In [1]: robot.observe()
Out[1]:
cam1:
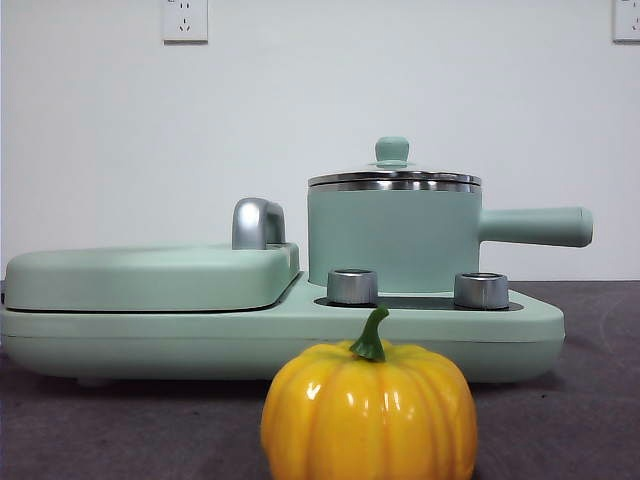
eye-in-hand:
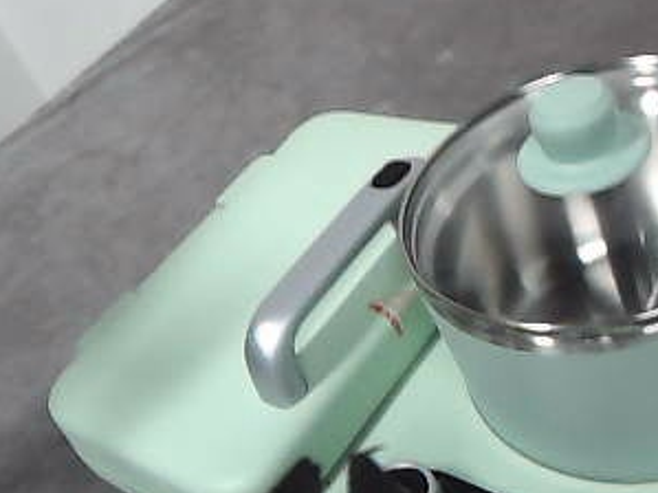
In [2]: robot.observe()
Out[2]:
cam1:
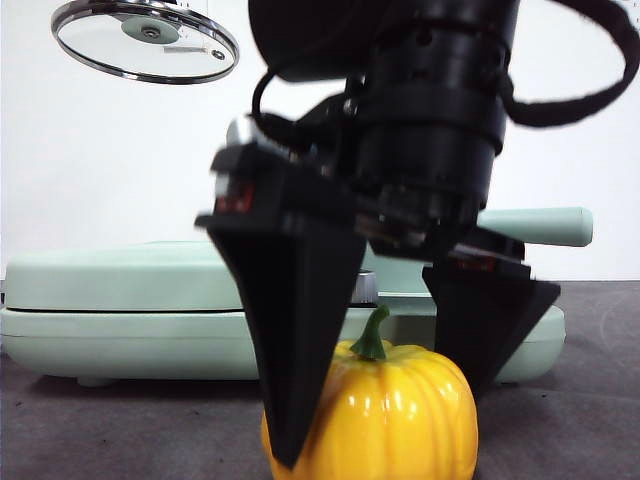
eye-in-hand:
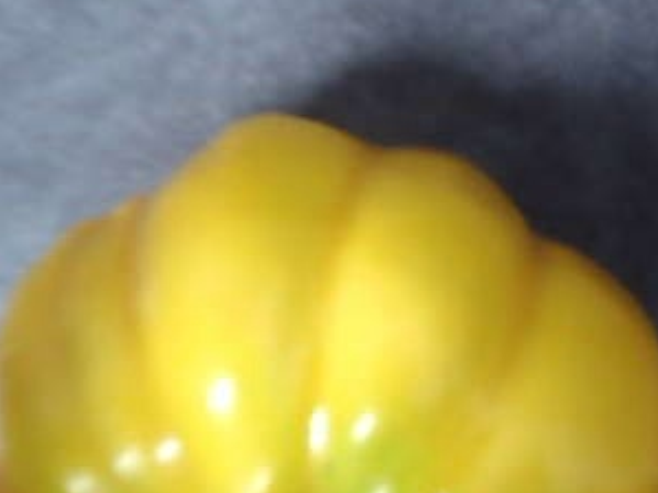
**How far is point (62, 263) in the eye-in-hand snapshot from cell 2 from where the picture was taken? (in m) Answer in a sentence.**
The z-distance from the camera to point (62, 263) in the eye-in-hand snapshot from cell 2 is 0.099 m.

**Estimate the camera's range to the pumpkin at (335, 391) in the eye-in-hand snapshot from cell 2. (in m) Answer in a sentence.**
Along the camera's viewing axis, the pumpkin at (335, 391) in the eye-in-hand snapshot from cell 2 is 0.081 m out.

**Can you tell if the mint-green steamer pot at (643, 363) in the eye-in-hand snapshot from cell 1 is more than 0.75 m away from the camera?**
no

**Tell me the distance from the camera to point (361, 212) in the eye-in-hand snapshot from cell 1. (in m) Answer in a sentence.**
Point (361, 212) in the eye-in-hand snapshot from cell 1 sits 0.460 m from the camera.

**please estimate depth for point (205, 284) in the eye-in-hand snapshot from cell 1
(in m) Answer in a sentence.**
The range from the camera to point (205, 284) in the eye-in-hand snapshot from cell 1 is 0.530 m.

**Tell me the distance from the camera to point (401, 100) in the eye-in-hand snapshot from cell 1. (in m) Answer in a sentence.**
The camera sees point (401, 100) in the eye-in-hand snapshot from cell 1 at a depth of 0.763 m.

